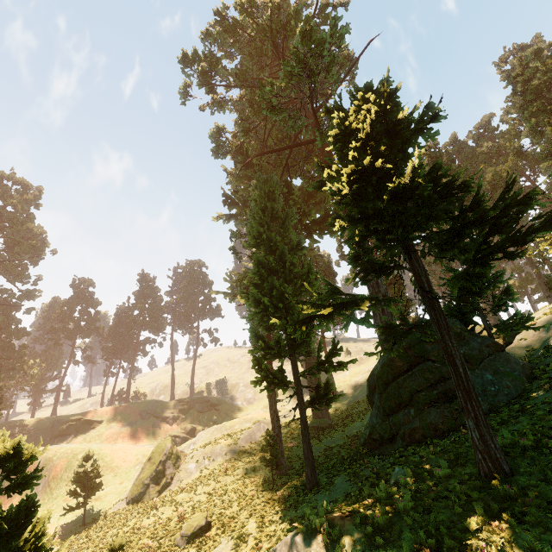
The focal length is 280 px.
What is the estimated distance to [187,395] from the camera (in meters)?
70.6

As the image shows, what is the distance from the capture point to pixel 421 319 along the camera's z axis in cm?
1082

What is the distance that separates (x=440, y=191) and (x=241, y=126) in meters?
27.2

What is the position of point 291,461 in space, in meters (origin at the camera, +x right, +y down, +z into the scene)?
(1.31, 16.05, 23.94)

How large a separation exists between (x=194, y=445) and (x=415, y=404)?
97.1 feet

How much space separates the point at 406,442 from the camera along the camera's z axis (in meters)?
15.7

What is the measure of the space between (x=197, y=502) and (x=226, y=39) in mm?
42500

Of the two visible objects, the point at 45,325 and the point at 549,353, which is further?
the point at 45,325

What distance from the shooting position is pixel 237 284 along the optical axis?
30.6 m

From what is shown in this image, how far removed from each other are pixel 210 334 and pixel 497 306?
211 ft

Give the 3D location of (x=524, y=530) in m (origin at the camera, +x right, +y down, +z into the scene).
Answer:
(4.90, 5.01, 5.43)

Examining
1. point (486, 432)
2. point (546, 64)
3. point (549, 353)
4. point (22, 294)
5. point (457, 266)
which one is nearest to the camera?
point (486, 432)

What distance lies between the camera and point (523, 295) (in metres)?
54.2

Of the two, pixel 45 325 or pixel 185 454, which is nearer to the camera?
pixel 185 454

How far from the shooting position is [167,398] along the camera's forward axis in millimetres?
70000

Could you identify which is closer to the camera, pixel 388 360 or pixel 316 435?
pixel 388 360

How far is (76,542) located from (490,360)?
108 feet

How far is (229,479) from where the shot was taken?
2381 cm

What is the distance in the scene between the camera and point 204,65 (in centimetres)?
2772

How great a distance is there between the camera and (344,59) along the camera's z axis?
33.9 m

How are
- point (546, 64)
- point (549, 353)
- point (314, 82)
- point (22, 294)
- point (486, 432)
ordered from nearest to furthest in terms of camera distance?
point (486, 432)
point (549, 353)
point (314, 82)
point (546, 64)
point (22, 294)

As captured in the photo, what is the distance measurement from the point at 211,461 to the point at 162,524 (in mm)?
9297

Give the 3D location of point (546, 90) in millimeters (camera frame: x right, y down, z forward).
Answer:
(27079, -18614, 27641)
